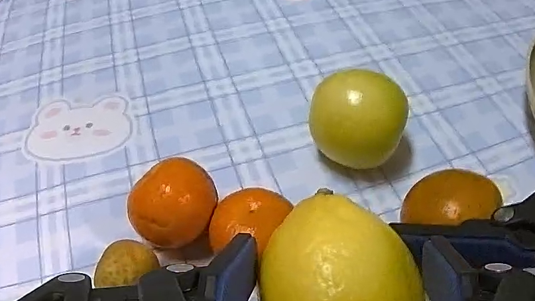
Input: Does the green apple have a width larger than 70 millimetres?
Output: No.
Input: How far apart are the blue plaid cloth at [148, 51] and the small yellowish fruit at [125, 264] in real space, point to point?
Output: Around 166 millimetres, point to point.
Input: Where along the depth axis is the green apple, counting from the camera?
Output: I'd estimate 203 millimetres.
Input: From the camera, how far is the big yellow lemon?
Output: It's roughly 126 millimetres from the lens.
